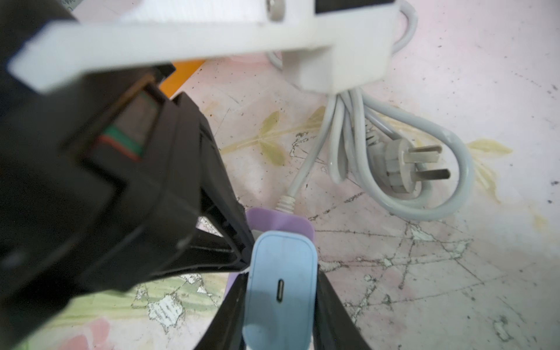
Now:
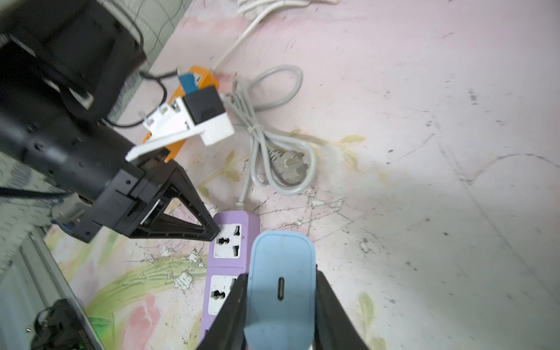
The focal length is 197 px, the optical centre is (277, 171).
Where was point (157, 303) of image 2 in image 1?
[114, 337]
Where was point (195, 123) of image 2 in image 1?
[317, 10]
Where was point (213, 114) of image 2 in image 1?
[361, 5]
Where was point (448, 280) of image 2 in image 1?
out of view
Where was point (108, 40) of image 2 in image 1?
moved
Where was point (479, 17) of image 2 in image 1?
out of view
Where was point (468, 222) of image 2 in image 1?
out of view
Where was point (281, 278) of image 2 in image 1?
moved
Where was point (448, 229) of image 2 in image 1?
out of view
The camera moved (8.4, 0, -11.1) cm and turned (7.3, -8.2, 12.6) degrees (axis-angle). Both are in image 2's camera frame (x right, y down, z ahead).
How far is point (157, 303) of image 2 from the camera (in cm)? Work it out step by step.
Match in image 1: (114, 337)
Lens distortion: small, but non-square pixels can throw off triangulation
Depth by eye ≈ 25.9 cm
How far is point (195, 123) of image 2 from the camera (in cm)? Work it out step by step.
Match in image 1: (317, 10)
Lens distortion: small, but non-square pixels can throw off triangulation
Depth by eye ≈ 17.4 cm
